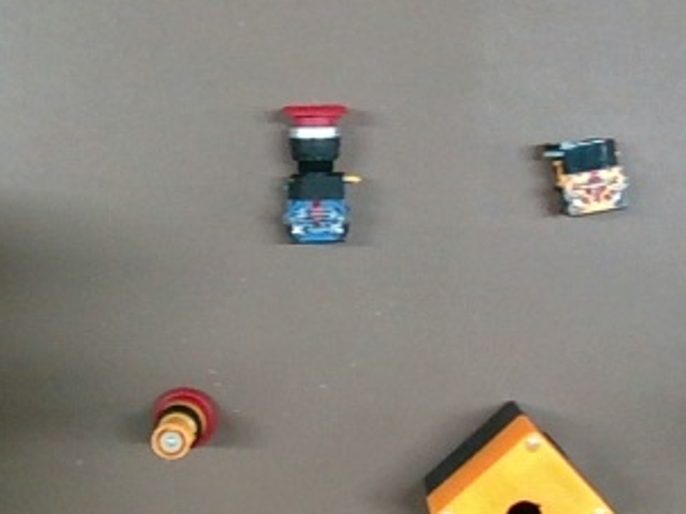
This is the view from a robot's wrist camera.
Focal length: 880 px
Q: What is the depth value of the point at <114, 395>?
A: 53.3 cm
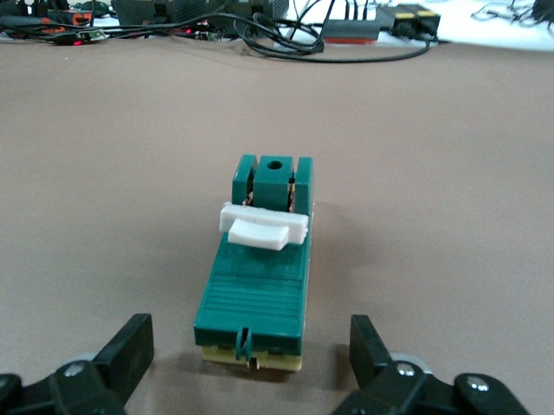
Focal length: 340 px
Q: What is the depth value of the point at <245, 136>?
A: 30.3 cm
